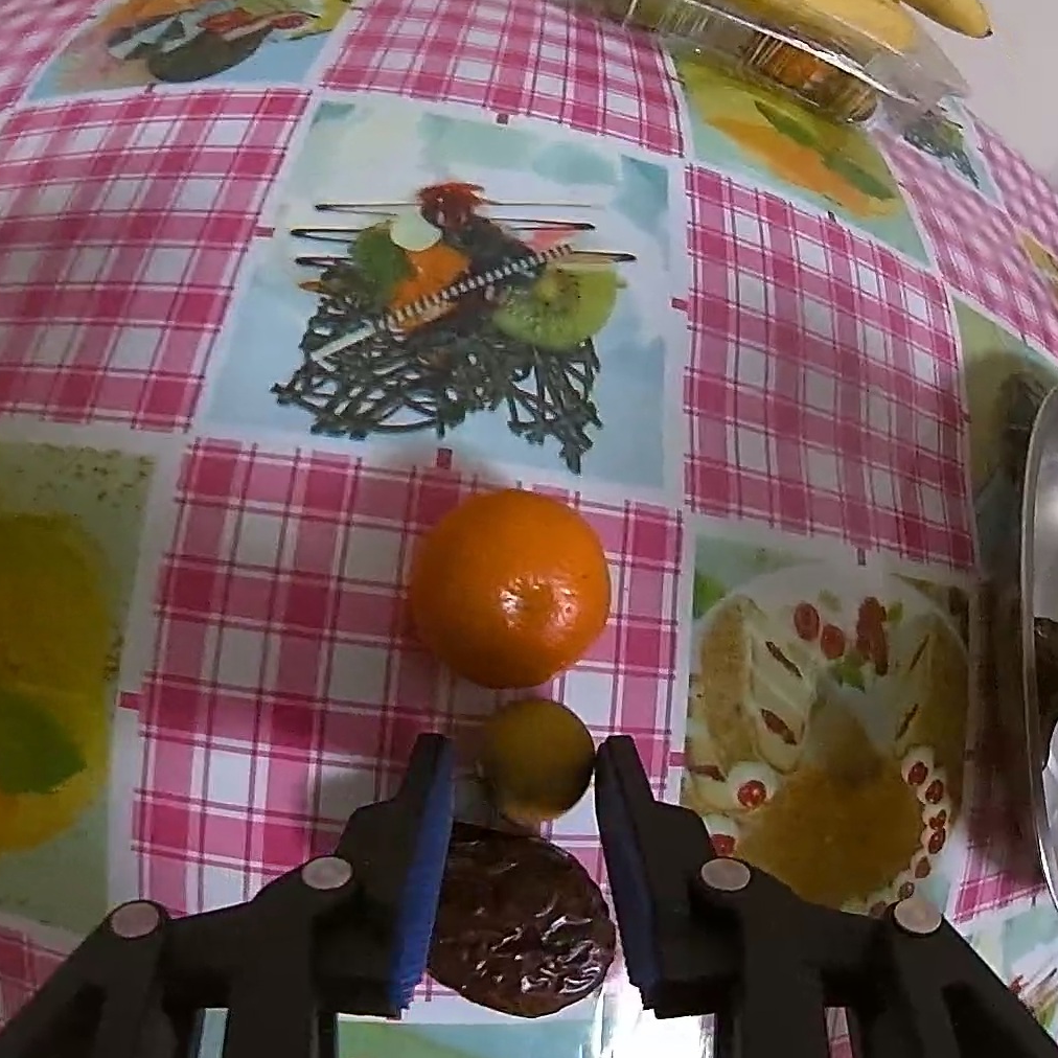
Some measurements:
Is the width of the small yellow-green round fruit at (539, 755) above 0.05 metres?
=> No.
